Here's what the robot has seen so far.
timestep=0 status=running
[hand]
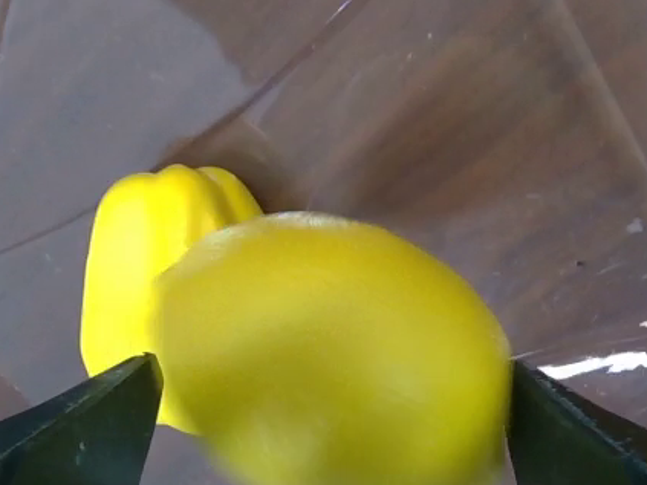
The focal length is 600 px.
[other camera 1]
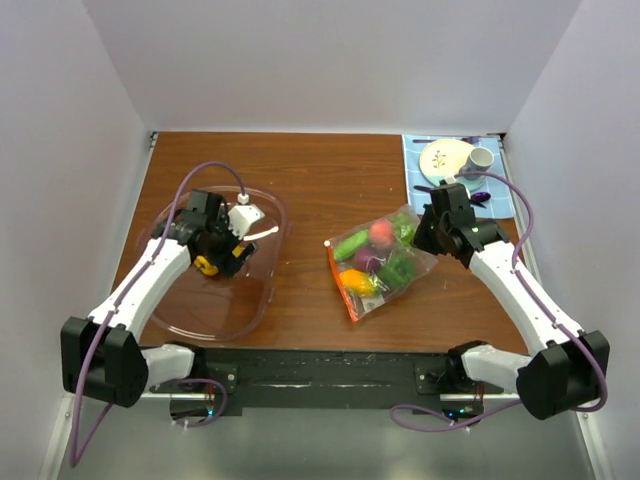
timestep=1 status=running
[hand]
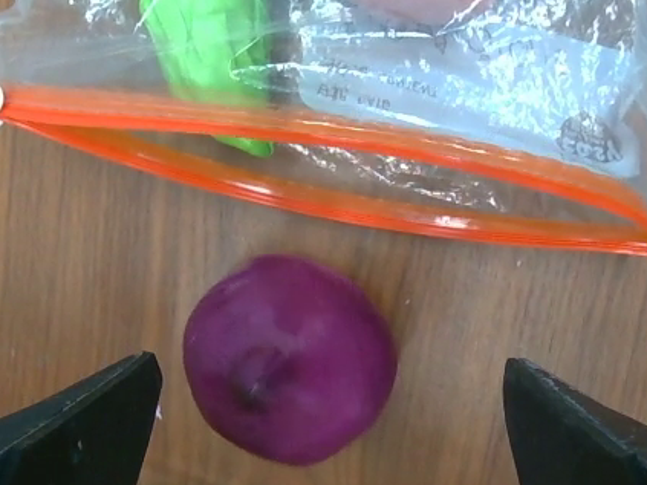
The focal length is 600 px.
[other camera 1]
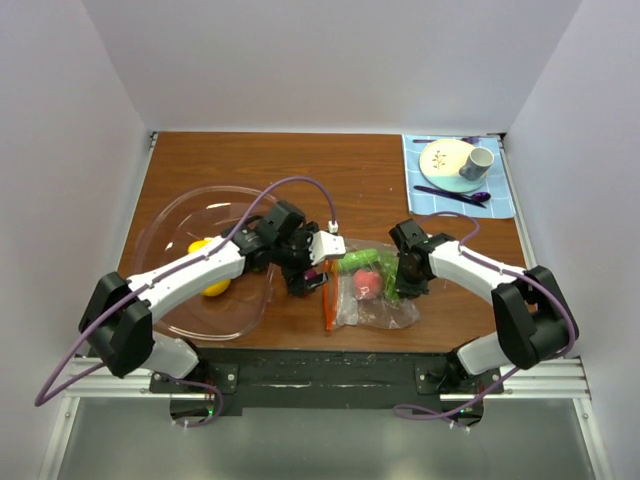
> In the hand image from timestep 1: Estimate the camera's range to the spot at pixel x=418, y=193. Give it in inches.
9.5 inches
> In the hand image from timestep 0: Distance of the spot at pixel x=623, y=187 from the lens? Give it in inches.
8.3 inches
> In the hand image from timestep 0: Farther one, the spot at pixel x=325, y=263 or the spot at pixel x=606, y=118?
the spot at pixel x=606, y=118
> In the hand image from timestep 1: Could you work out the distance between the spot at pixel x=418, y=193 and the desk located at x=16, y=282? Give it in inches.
6.9 inches
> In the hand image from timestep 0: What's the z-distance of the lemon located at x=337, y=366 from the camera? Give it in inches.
4.7 inches
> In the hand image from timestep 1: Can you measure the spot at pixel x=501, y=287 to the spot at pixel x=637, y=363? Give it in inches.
2.6 inches
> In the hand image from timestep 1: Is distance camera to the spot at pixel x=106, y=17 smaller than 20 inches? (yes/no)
yes
